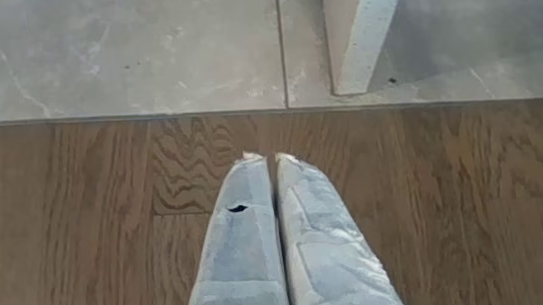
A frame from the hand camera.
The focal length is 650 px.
Compute the norm of the vector from the spot at pixel (384, 156) to the spot at pixel (494, 251).
[A] 170mm [B] 107mm [C] 43mm [D] 68mm
[A] 170mm
Range to the spot at pixel (33, 221)?
[A] 186mm [B] 93mm [C] 373mm [D] 747mm
[D] 747mm
In this picture, how far from the camera is the spot at pixel (470, 269)?
[A] 2161mm [B] 1278mm [C] 3654mm [D] 756mm
[D] 756mm
Say how far the spot at pixel (33, 221) is from the spot at pixel (120, 26).
[A] 502mm [B] 832mm [C] 303mm [D] 1381mm
[C] 303mm
Estimate the camera's range to the spot at pixel (120, 26).
[A] 891mm [B] 1743mm
[A] 891mm
How far back from the lens is the spot at pixel (384, 156)?
[A] 1611mm [B] 414mm [C] 210mm [D] 817mm
[D] 817mm
Need depth of the spot at pixel (494, 251) from the camera.
[A] 386mm [B] 767mm
[B] 767mm
How far back from the lens is the spot at pixel (157, 120)?
[A] 493mm [B] 295mm [C] 825mm [D] 1380mm
[C] 825mm
